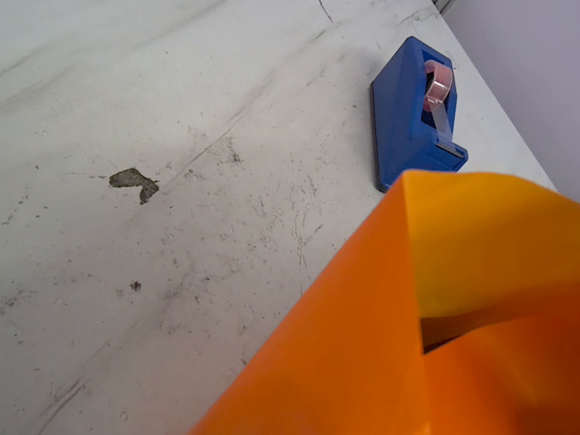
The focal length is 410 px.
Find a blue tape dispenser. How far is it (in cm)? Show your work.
Location: (412, 89)
Opposite edges: (373, 118), (455, 104)
Size in pixels = sqrt((455 - 373)**2 + (118 - 104)**2) = 83 px
Real size ~ 7.9 cm
Depth = focal length * real size / size in pixels = 410 * 7.9 / 83 = 39.0 cm
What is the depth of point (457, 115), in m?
0.55
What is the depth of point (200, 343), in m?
0.26
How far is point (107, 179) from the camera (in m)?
0.28
